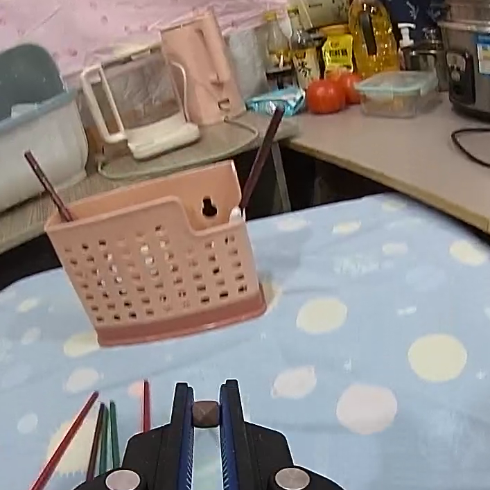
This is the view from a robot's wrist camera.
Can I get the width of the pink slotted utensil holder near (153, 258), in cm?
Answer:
17.9 centimeters
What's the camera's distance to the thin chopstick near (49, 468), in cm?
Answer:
33.0 centimeters
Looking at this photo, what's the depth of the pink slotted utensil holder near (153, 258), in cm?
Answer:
39.8 centimeters
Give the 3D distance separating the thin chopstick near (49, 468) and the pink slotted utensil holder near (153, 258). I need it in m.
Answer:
0.212 meters
